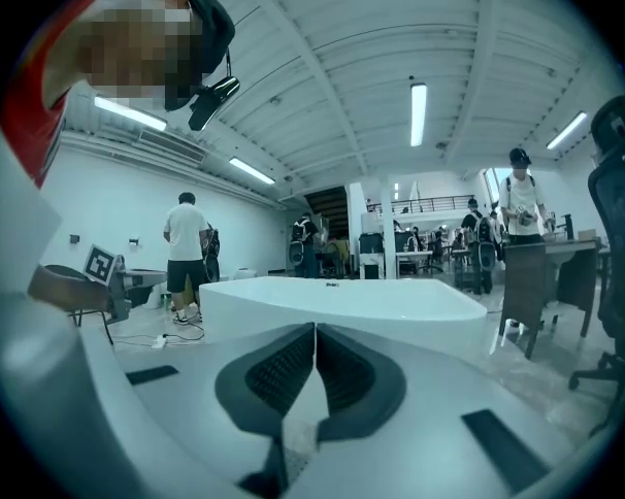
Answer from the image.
**Question:** How much distance separates the camera from pixel (233, 262)? No need to be exact.
**Answer:** 394cm

**Question:** From the camera's point of view, which is nearer: pixel (258, 163) or pixel (372, 134)?
**Answer:** Pixel (372, 134)

**Question:** Is pixel (448, 168) located more distant from the camera compared to pixel (282, 319)?
**Answer:** Yes

**Question:** Now find how far pixel (358, 161) is from pixel (282, 319). No need to be exact.
**Answer:** 332cm

**Question:** Please verify whether the lens is less than 100cm from pixel (358, 161).
**Answer:** No

**Question:** How far does the camera sit from pixel (192, 165)? No need to be exact.
**Answer:** 248cm

**Question:** how far apart pixel (448, 168) and pixel (233, 262)
No need to be exact.
**Answer:** 581cm

**Question:** Distance of pixel (372, 134) relative to pixel (258, 163)? No need to be exact.
**Answer:** 243cm

